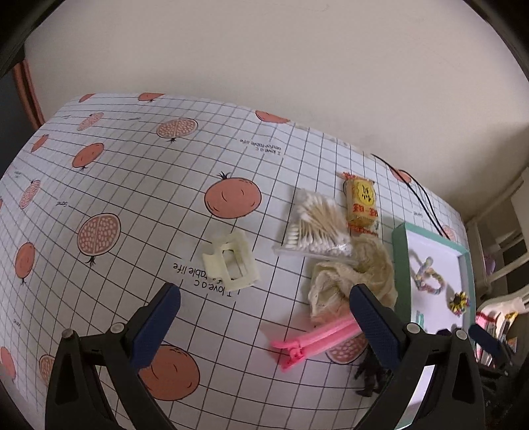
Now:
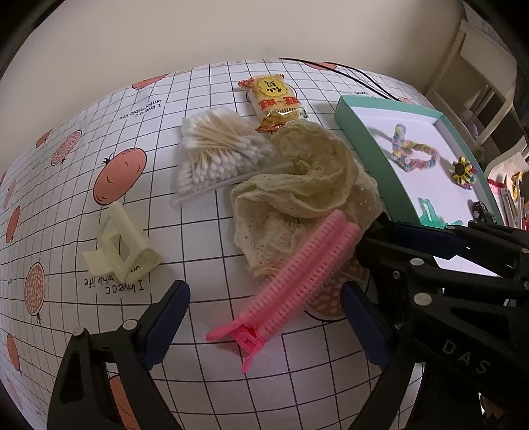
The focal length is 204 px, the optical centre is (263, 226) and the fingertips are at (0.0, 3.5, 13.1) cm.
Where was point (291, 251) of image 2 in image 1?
[337, 315]
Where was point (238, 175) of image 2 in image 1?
[325, 255]
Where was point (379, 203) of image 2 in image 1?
[393, 307]
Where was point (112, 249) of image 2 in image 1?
[222, 260]
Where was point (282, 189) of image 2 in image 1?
[348, 279]
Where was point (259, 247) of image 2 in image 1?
[320, 305]
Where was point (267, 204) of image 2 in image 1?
[335, 283]
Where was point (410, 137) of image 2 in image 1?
[434, 267]
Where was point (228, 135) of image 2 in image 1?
[330, 225]
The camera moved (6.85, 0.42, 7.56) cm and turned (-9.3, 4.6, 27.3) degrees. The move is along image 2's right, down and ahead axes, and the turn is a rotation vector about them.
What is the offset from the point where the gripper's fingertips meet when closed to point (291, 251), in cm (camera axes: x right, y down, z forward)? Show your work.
Match in image 1: (337, 315)
Lens distortion: too large to triangulate
Estimated depth ≈ 12.3 cm
Right of the camera = (x - centre x) * depth / focal length = (291 - 263) * 12.3 / 204 = 1.7 cm
Down from the camera = (y - centre y) * depth / focal length = (251 - 226) * 12.3 / 204 = 1.5 cm
From the fingertips = (right, down, depth) - fingertips = (1.7, 1.5, 12.3) - (0.0, 3.5, 13.1) = (1.7, -2.0, -0.8) cm
Between the fingers? no
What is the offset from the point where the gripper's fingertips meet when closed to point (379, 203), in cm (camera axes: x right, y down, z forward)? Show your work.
Match in image 1: (393, 307)
Lens distortion: too large to triangulate
Estimated depth ≈ 12.0 cm
Right of the camera ≈ 7.7 cm
Down from the camera ≈ -1.5 cm
From the fingertips = (right, down, depth) - fingertips = (7.7, -1.5, 12.0) - (0.0, 3.5, 13.1) = (7.7, -5.0, -1.1) cm
Between the fingers? no
